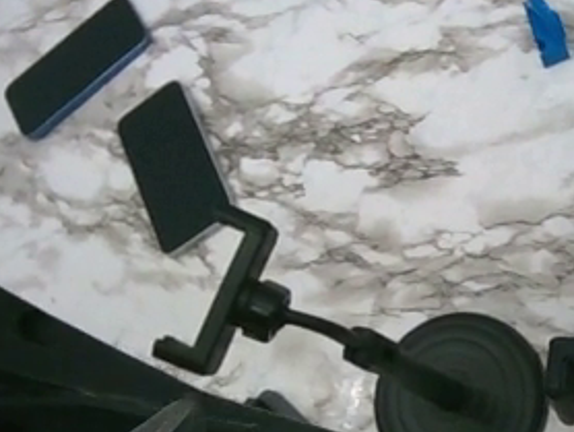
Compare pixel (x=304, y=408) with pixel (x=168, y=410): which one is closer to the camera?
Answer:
Looks like pixel (x=168, y=410).
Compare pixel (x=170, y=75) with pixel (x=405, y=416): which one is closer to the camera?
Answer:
Looks like pixel (x=405, y=416).
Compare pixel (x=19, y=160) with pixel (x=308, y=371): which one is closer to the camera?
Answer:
Looks like pixel (x=308, y=371).
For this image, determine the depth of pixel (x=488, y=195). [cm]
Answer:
I'd say 54.0 cm.
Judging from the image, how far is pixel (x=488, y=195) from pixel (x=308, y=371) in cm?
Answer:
Estimated: 17.2 cm.
